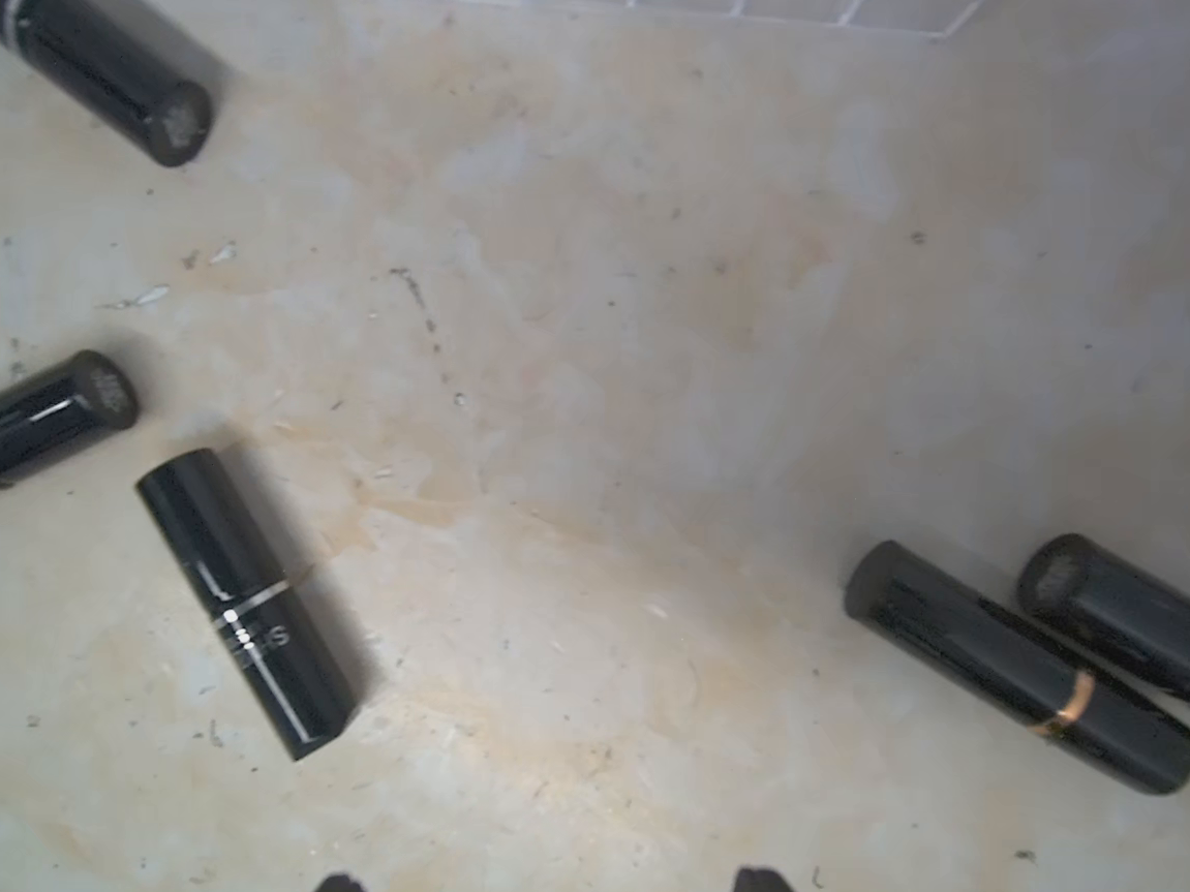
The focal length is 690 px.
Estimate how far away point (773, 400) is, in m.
0.167
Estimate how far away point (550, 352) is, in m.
0.170
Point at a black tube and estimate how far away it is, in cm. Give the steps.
Pixel: (1020, 668)
Endpoints: (999, 708), (1046, 634)
Apparent span = sqrt((1046 - 999)**2 + (708 - 634)**2) = 88 px
Actual span ~ 1.9 cm
Distance from the camera = focal length * actual span / apparent span = 690 * 1.9 / 88 = 14.9 cm
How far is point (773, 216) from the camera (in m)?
0.162
